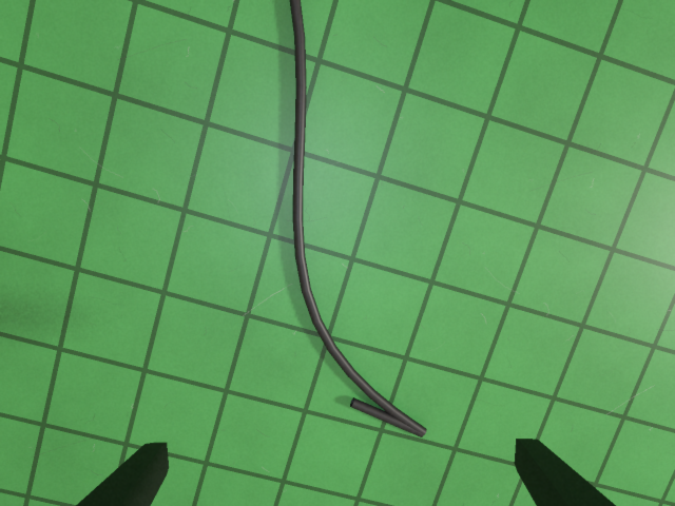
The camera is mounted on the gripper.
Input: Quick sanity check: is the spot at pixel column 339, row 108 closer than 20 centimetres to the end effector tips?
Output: Yes.
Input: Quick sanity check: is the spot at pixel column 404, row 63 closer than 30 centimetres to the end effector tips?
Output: Yes.
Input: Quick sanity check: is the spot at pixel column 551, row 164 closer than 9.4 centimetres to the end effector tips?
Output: No.
